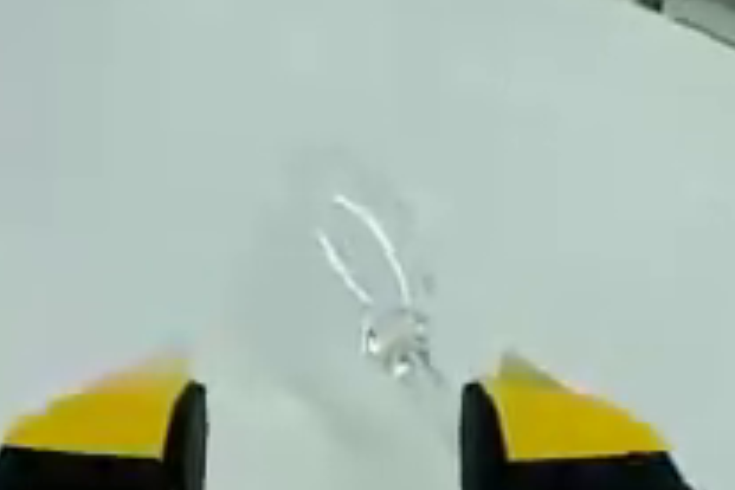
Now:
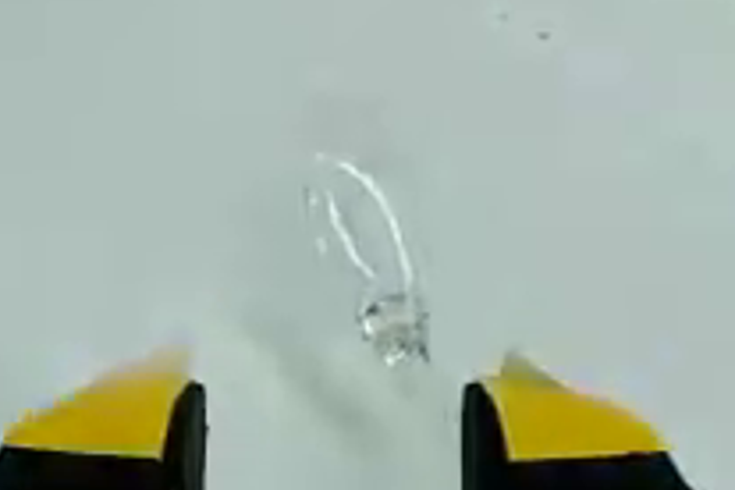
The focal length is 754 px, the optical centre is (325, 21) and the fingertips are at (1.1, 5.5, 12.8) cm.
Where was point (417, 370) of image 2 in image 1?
[421, 381]
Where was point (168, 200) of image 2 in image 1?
[162, 234]
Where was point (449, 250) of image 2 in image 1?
[445, 273]
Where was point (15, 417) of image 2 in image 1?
[13, 419]
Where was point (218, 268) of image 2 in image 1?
[216, 294]
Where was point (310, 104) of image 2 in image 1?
[294, 148]
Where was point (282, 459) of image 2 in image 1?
[287, 472]
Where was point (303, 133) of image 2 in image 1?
[290, 173]
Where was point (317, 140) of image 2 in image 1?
[304, 179]
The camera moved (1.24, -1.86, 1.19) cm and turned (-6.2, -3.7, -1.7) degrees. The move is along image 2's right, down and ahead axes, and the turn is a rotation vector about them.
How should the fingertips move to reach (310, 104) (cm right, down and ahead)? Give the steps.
Match in image 1: (294, 148)
Lens distortion: small
Corrected for the turn = (294, 148) rotated by (6.2, 3.7, 1.7) degrees = (340, 65)
Shift in y = 65 - 104 = -39 px
Pixels from centre = 65 - 21 = 44 px
Depth = (focal length · move down - pixels from centre · move ahead) / shift = (754 · (-1.86) - 44 · 1.19) / (-39) = (-1402.44 - 52.36) / (-39) = -1454.8 / (-39) = 37.3 cm
Right of the camera = (x - centre x) · depth / focal length = (310 - 325) · 37.3 / 754 = -0.7 cm
Down from the camera = (y - centre y) · depth / focal length = (104 - 21) · 37.3 / 754 = 4.1 cm
Offset = (right, down, depth) - fingertips = (-0.7, 4.1, 37.3) - (1.1, 5.5, 12.8) = (-1.8, -1.4, 24.5) cm
Between the fingers? no
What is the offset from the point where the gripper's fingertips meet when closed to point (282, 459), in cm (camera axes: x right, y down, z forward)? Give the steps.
Match in image 1: (287, 472)
Lens distortion: large, but it has little effect on this depth
Corrected for the turn = (287, 472) rotated by (6.2, 3.7, 1.7) degrees = (325, 366)
Shift in y = 366 - 459 = -93 px
Pixels from centre = 366 - 21 = 345 px
Depth = (focal length · move down - pixels from centre · move ahead) / shift = (754 · (-1.86) - 345 · 1.19) / (-93) = (-1402.44 - 410.55) / (-93) = -1812.99 / (-93) = 19.5 cm
Right of the camera ≈ -1.3 cm
Down from the camera ≈ 12.9 cm
Offset = (right, down, depth) - fingertips = (-1.3, 12.9, 19.5) - (1.1, 5.5, 12.8) = (-2.4, 7.4, 6.7) cm
Between the fingers? no
